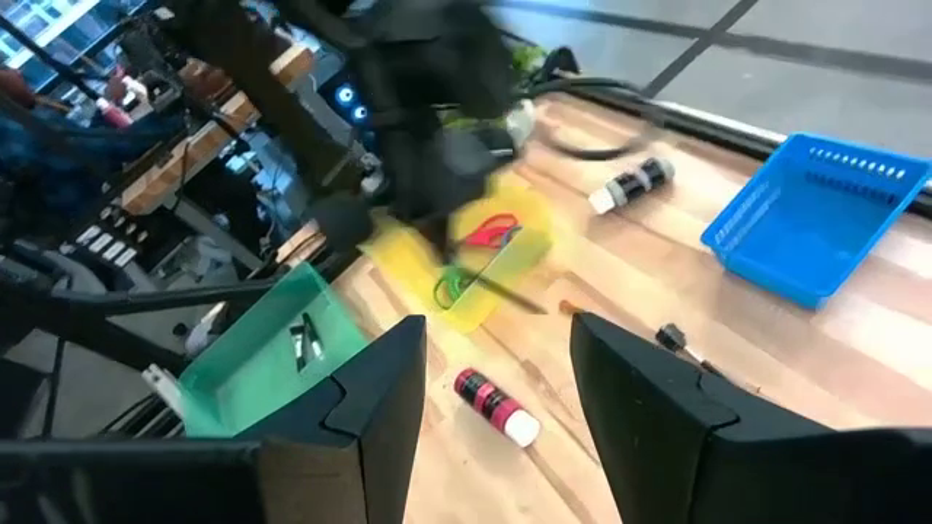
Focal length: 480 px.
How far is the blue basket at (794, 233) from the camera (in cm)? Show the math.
Real span: about 15.5 cm
Opposite edges: (753, 281), (866, 147)
Span in the image = sqrt((866 - 753)^2 + (281 - 147)^2) = 175 px
Distance = focal length * real span / span in the image = 480 * 15.5 / 175 = 42.5 cm
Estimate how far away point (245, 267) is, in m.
1.774
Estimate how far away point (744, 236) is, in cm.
47.8
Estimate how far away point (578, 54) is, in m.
2.251
